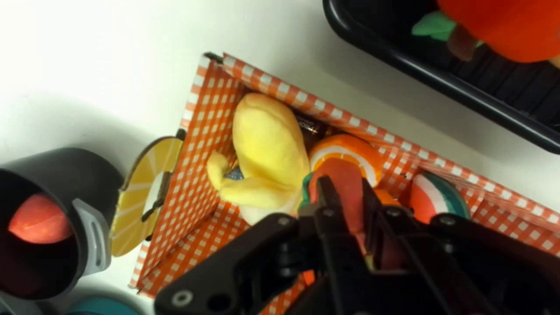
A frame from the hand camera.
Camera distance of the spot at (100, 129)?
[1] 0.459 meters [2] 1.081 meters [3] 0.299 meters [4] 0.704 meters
3
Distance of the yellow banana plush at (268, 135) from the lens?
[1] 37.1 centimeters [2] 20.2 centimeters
2
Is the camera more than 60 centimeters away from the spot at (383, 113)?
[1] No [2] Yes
1
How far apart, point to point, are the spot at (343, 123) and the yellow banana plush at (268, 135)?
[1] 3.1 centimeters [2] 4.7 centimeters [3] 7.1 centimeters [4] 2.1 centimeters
2
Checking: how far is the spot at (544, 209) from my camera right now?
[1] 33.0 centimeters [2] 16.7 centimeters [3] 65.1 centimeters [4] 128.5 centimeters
2
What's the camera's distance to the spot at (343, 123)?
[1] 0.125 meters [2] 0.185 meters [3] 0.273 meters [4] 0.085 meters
2
